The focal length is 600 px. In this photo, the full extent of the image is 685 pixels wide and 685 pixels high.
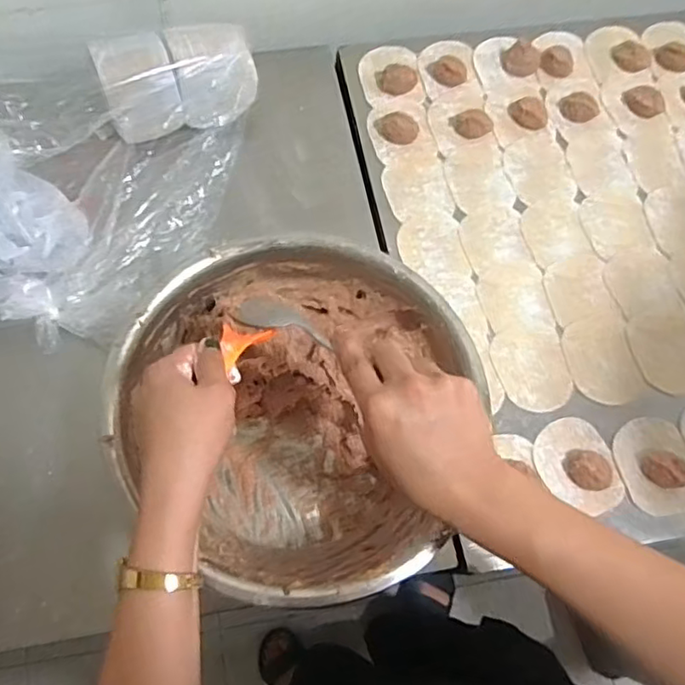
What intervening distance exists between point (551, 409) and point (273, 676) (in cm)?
89.1

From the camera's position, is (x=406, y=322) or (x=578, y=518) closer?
(x=578, y=518)

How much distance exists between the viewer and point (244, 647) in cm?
119.5

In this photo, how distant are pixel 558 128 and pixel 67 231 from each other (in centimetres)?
55.0

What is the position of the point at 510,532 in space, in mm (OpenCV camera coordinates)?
(94, 110, 344)

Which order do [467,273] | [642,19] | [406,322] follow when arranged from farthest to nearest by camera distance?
1. [642,19]
2. [467,273]
3. [406,322]

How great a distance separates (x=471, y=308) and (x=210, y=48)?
1.213ft

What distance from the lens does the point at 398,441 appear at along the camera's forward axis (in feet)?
1.141

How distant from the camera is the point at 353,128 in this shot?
69.9 centimetres

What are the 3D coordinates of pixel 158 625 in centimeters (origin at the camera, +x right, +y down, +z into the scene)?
(-9.8, 15.1, 30.0)

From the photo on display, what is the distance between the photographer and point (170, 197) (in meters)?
0.605

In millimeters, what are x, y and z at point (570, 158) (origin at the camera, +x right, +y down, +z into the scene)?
(251, -202, 717)

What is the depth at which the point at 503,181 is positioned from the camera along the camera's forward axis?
2.277 ft

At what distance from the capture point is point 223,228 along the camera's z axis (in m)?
0.630

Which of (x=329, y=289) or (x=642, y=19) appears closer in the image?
(x=329, y=289)

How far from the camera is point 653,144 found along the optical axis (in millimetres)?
736

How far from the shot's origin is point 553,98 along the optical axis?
74.1 centimetres

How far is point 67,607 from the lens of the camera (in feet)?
1.577

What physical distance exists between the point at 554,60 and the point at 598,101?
2.73 inches

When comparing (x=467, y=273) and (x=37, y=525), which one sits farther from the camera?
(x=467, y=273)

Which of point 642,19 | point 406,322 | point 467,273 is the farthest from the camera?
point 642,19

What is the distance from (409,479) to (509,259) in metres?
0.373

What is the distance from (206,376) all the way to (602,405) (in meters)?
0.414
